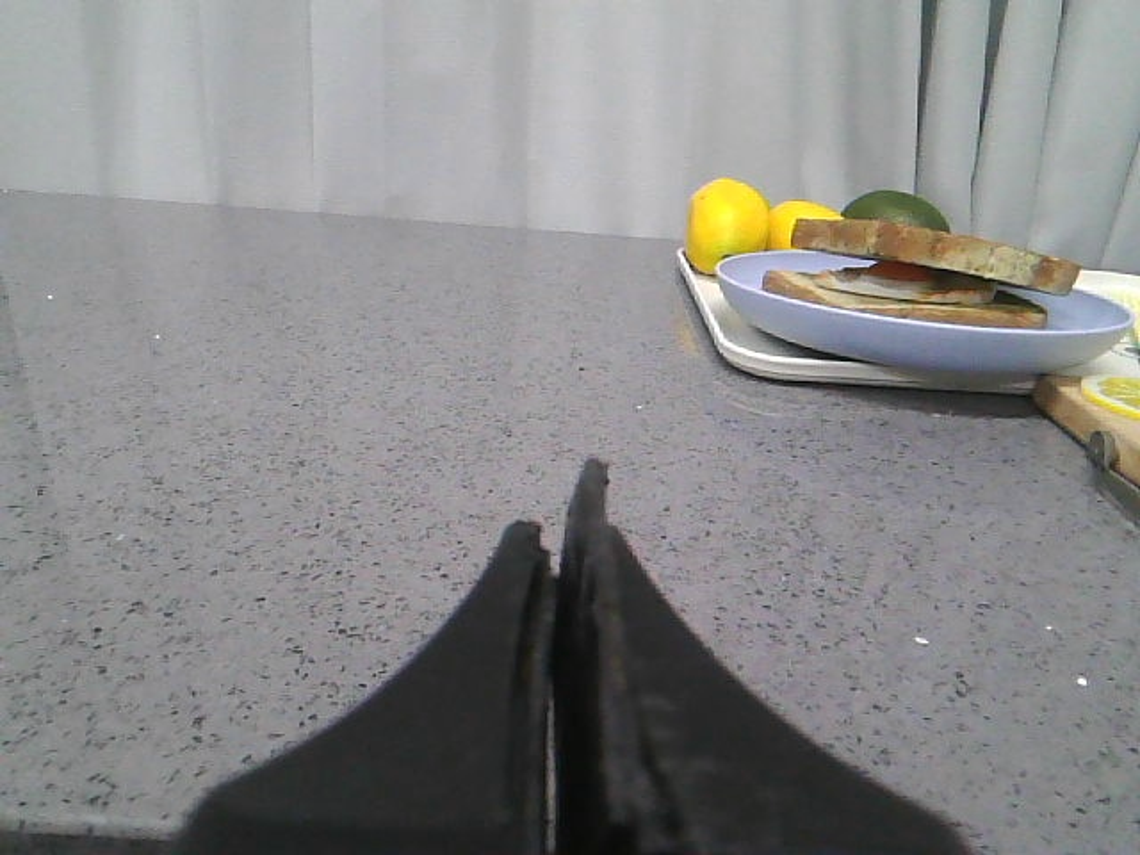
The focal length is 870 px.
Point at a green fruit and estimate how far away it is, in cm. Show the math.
Location: (893, 205)
Opposite edges: (849, 201), (941, 213)
Apparent span = sqrt((941 - 849)^2 + (213 - 201)^2) = 93 px
True span: about 6.5 cm
Depth = focal length * true span / apparent span = 870 * 6.5 / 93 = 60.8 cm
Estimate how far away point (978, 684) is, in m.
0.248
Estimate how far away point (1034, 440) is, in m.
0.411
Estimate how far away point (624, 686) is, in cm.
7.7
